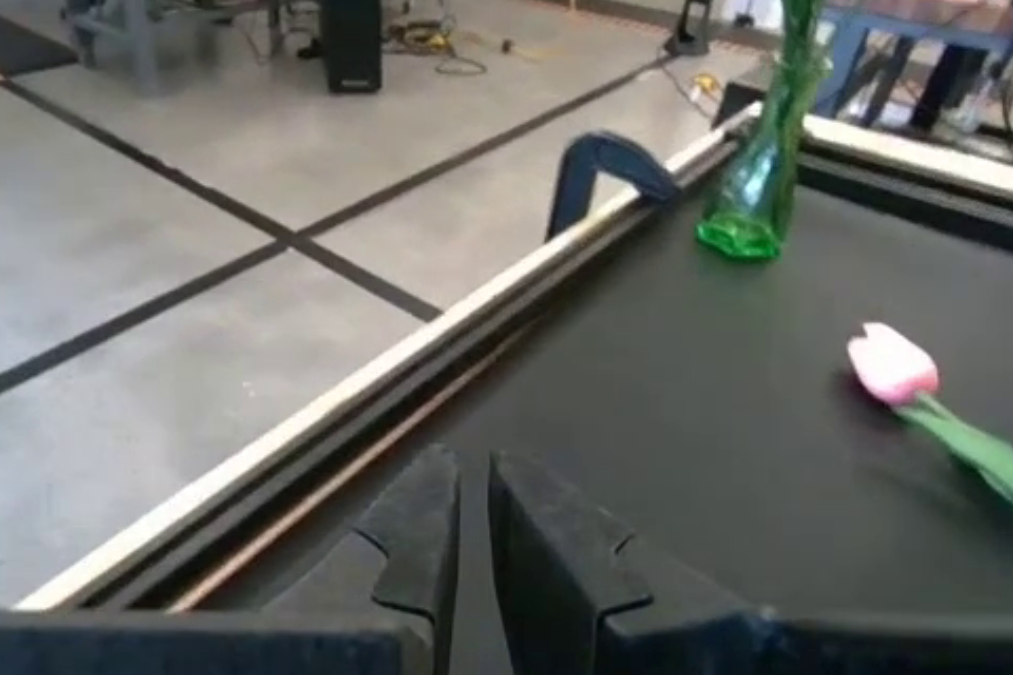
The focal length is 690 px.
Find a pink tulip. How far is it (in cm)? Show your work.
Pixel: (895, 365)
Endpoints: (871, 395), (910, 340)
Apparent size = √((910 - 871)² + (395 - 340)²) = 67 px
Actual size ≈ 3.6 cm
Depth = focal length · actual size / apparent size = 690 · 3.6 / 67 = 37.1 cm
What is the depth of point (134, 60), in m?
3.135
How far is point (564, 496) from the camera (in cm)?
8.4
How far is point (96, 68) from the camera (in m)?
3.386
